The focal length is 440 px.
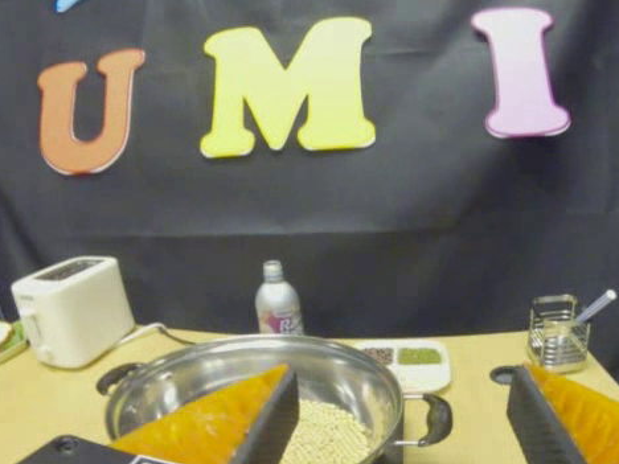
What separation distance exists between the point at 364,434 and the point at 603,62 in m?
0.848

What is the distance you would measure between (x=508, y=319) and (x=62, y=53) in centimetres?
123.7

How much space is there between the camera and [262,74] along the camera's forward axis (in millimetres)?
819

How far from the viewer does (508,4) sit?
671 mm

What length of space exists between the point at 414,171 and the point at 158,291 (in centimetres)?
63.6

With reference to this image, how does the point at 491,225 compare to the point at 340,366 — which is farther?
the point at 491,225

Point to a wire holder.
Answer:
[558,333]

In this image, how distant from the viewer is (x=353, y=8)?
0.759m

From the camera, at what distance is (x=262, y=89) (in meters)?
0.824

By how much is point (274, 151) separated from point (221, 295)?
0.362 m

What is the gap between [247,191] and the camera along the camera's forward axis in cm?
85.9

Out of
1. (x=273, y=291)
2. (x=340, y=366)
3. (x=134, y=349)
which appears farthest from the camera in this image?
(x=134, y=349)

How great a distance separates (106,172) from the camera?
2.877 feet

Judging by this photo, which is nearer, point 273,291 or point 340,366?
point 340,366

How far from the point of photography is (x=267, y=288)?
599mm

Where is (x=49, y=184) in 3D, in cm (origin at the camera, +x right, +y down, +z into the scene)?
(-63.4, -11.4, 87.7)

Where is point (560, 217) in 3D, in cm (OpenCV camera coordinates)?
(47.9, -2.8, 72.1)

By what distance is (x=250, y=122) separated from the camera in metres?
0.843
